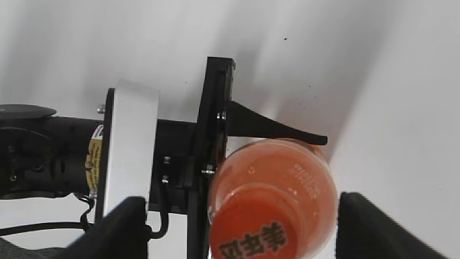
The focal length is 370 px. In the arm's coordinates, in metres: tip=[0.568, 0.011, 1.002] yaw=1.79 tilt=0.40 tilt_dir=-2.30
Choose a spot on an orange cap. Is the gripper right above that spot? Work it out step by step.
Orange cap: at (254, 234)
Going straight down, the gripper lands at: (243, 222)
Gap right in the image: about 0.005 m
Gap up in the image: about -0.001 m
Image right, in the arm's axes = (cos(yaw), sin(yaw)) = (cos(1.79), sin(1.79)) = (-0.217, 0.976)
Image up, in the arm's axes = (-sin(yaw), cos(yaw)) = (-0.976, -0.217)
Move = gap right * image right + gap up * image up = 0.005 * (-0.217, 0.976) + (-0.001) * (-0.976, -0.217) = (0.000, 0.005) m
Goal = tip + move = (0.568, 0.011) + (0.000, 0.005) = (0.568, 0.016) m
Length of the move = sqrt(0.000^2 + 0.005^2) = 0.005 m
Lined up (within 0.02 m)? 0.005 < 0.02, so yes
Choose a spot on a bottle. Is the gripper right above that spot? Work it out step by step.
Bottle: at (274, 200)
Going straight down, the gripper lands at: (243, 222)
Gap right in the image: about 0.010 m
Gap up in the image: about 0.007 m
Image right, in the arm's axes = (cos(yaw), sin(yaw)) = (cos(1.79), sin(1.79)) = (-0.217, 0.976)
Image up, in the arm's axes = (-sin(yaw), cos(yaw)) = (-0.976, -0.217)
Move = gap right * image right + gap up * image up = 0.010 * (-0.217, 0.976) + 0.007 * (-0.976, -0.217) = (-0.009, 0.008) m
Goal = tip + move = (0.568, 0.011) + (-0.009, 0.008) = (0.559, 0.019) m
Length of the move = sqrt((-0.009)^2 + 0.008^2) = 0.012 m
Lined up (within 0.02 m)? 0.012 < 0.02, so yes
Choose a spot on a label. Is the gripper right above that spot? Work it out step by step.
Label: at (92, 162)
Going straight down, the gripper lands at: (243, 222)
Gap right in the image: about -0.128 m
Gap up in the image: about 0.000 m
Image right, in the arm's axes = (cos(yaw), sin(yaw)) = (cos(1.79), sin(1.79)) = (-0.217, 0.976)
Image up, in the arm's axes = (-sin(yaw), cos(yaw)) = (-0.976, -0.217)
Move = gap right * image right + gap up * image up = -0.128 * (-0.217, 0.976) + 0.000 * (-0.976, -0.217) = (0.028, -0.125) m
Goal = tip + move = (0.568, 0.011) + (0.028, -0.125) = (0.596, -0.114) m
Length of the move = sqrt(0.028^2 + (-0.125)^2) = 0.128 m
Lined up (within 0.02 m)? 0.128 >= 0.02, so no
